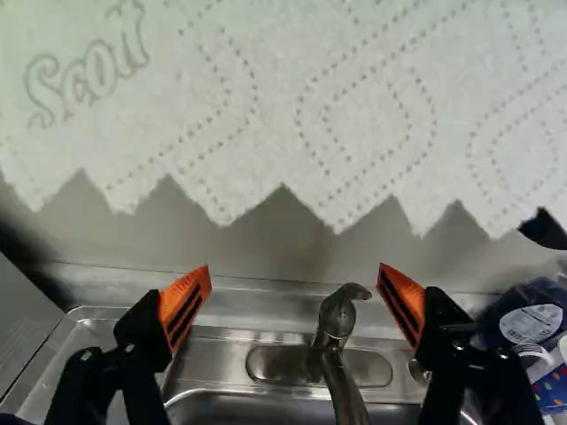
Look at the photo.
Query: The faucet at <338, 317> is it farther from camera than the spot at <471, 363>? Write 1 for yes and 0 for no.
Result: 1
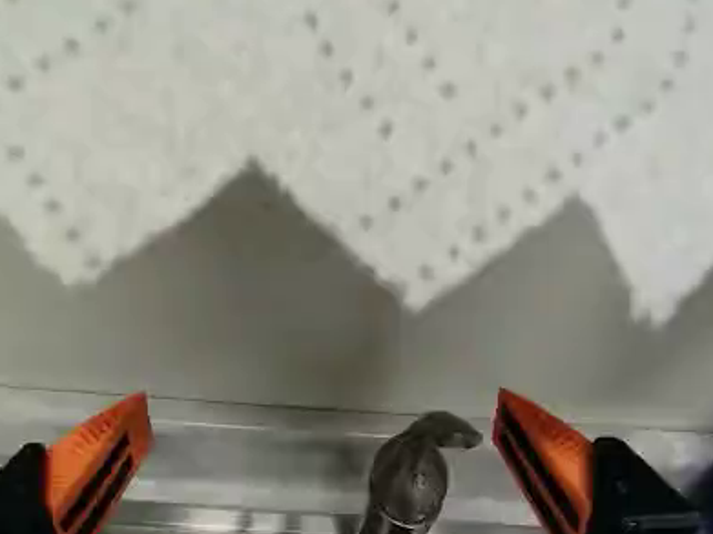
Query: The tap at <411, 485> is it farther from camera than the spot at <75, 370>? Write 1 for yes and 0 for no.
Result: 0
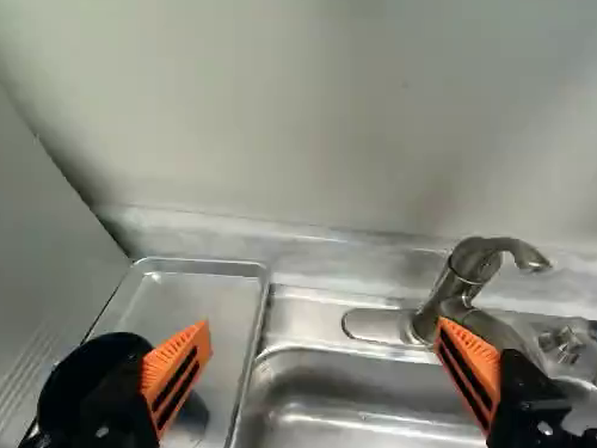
Query: The shallow rectangular metal tray at <189, 296> is it farther from camera than the spot at <330, 5>? Write 1 for yes and 0 for no.
Result: 1
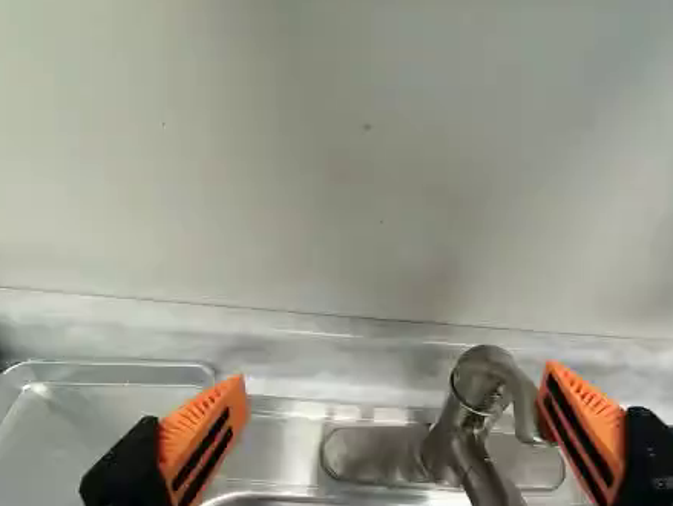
Query: The spot at <135, 497> is it farther from camera than the spot at <213, 430>? Write 1 for yes and 0 for no.
Result: 0
